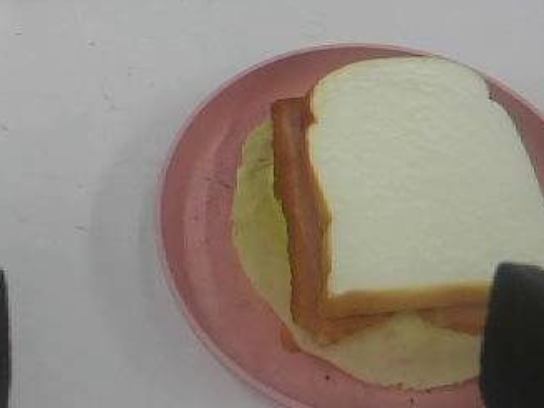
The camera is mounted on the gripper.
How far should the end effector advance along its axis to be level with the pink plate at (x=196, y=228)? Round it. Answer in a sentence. The approach-axis offset between the TCP and the pink plate at (x=196, y=228) is 25 centimeters.
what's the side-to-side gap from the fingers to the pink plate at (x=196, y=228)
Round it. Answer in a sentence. The lateral shift required before the jaws line up with the pink plate at (x=196, y=228) is 2 centimeters left.
